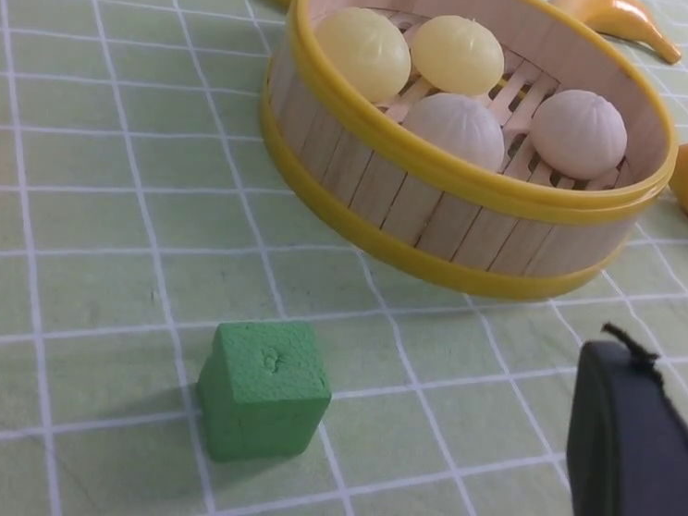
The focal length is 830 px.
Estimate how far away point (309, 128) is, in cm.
39.2
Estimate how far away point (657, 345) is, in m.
0.414
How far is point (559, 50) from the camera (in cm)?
54.9
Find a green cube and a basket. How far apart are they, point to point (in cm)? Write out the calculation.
Green cube: pixel (264, 392), depth ≈ 27.3 cm
Basket: pixel (507, 235), depth ≈ 37.4 cm
Difference in the image plane ≈ 10.8 cm
Depth difference = 37.4 − 27.3 = 10.1 cm
Total distance = √(difference in the image plane² + depth difference²) = √(10.8² + 10.1²) = 14.8 cm
